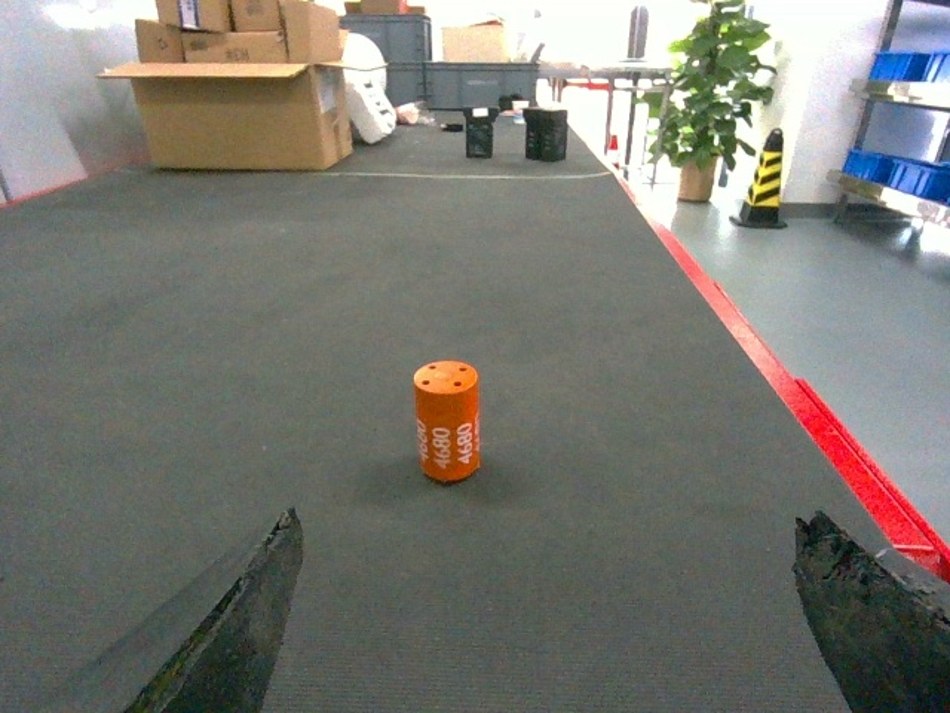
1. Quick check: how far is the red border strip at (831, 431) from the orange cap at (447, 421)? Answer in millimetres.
318 mm
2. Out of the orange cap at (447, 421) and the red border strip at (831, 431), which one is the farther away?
the red border strip
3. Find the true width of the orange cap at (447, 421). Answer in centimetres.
4.3 cm
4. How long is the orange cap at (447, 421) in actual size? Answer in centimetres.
8.8 cm
